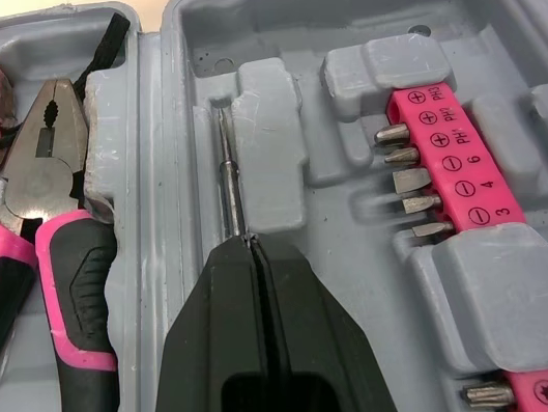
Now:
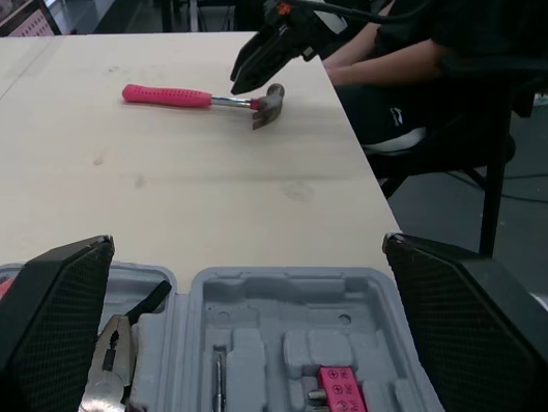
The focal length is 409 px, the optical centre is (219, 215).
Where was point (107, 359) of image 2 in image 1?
[42, 142]
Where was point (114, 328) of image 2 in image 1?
[49, 98]
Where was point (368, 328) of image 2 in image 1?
[463, 33]
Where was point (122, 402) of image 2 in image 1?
[73, 195]
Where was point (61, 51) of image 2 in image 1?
out of view
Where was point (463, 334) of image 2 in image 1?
on the gripper
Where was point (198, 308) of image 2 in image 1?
[176, 46]
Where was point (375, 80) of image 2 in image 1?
out of view
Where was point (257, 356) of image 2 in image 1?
[282, 96]
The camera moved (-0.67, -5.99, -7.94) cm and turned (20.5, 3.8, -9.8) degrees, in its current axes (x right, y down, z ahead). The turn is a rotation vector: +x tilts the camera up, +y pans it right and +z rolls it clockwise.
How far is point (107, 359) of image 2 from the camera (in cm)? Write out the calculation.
In image 1: (42, 142)
Lens distortion: small
With the camera's turn undone = (42, 142) rotated by (-20.5, -3.8, 9.8) degrees = (14, 257)
Disparity in y = 257 - 359 = -102 px
Pixels from centre = 257 - 215 = 42 px
Depth = (focal length × move down - pixels from centre × move ahead) / disparity = (409 × (-5.99) - 42 × (-7.94)) / (-102) = (-2449.91 - (-333.48)) / (-102) = -2116.43 / (-102) = 20.7 cm
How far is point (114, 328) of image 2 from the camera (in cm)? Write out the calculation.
In image 1: (49, 98)
Lens distortion: small
With the camera's turn undone = (49, 98) rotated by (-20.5, -3.8, 9.8) degrees = (35, 217)
Disparity in y = 217 - 328 = -111 px
Pixels from centre = 217 - 215 = 2 px
Depth = (focal length × move down - pixels from centre × move ahead) / disparity = (409 × (-5.99) - 2 × (-7.94)) / (-111) = (-2449.91 - (-15.88)) / (-111) = -2434.03 / (-111) = 21.9 cm
